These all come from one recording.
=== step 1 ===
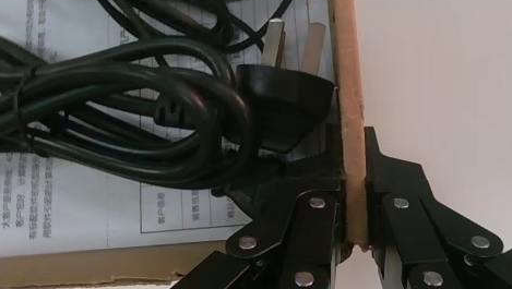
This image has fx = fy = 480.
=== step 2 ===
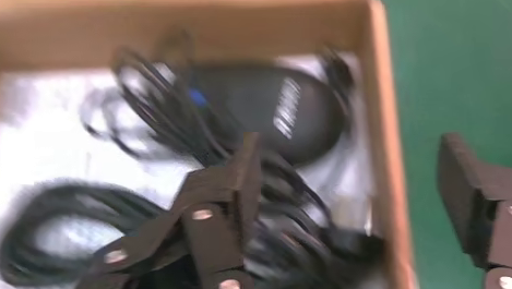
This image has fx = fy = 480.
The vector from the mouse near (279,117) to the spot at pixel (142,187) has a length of 8.8 cm.
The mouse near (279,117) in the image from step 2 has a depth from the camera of 24.8 cm.
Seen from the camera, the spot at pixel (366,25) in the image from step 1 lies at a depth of 30.1 cm.
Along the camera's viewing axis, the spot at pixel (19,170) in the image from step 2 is 29.1 cm out.
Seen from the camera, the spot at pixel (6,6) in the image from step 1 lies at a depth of 21.6 cm.
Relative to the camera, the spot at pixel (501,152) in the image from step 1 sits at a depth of 26.4 cm.
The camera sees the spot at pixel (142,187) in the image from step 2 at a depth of 27.5 cm.
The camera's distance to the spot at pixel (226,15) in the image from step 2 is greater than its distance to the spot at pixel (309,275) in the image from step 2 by 4.7 cm.
